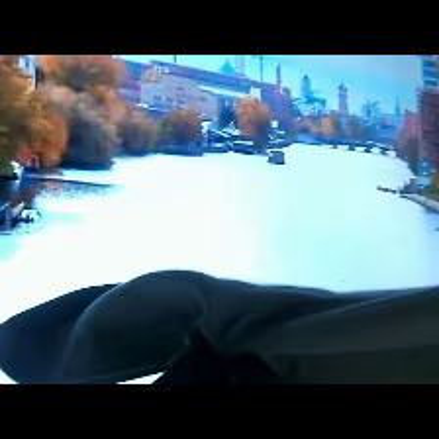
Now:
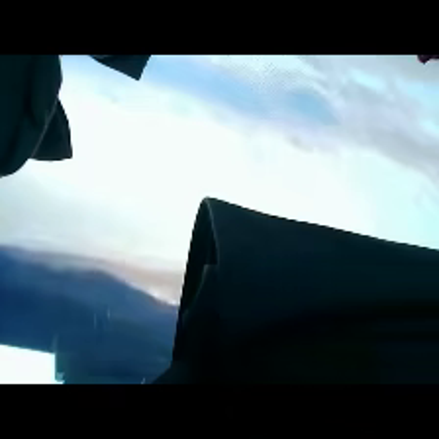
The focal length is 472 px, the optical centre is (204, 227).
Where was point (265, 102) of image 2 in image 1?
out of view
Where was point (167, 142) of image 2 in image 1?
out of view
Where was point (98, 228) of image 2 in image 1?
out of view
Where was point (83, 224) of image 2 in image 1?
out of view
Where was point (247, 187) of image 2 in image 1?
out of view
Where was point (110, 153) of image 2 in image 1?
out of view
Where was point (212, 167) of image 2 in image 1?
out of view
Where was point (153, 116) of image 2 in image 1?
out of view
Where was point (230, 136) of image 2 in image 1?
out of view
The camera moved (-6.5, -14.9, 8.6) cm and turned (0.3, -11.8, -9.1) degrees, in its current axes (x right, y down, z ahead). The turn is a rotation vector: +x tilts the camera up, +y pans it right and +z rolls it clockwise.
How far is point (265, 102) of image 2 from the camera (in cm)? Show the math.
Same point in image 1: out of view, so can't triangulate
Estimated depth ~ 27.8 cm
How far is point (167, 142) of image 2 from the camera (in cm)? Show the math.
Same point in image 1: out of view, so can't triangulate
Estimated depth ~ 26.9 cm
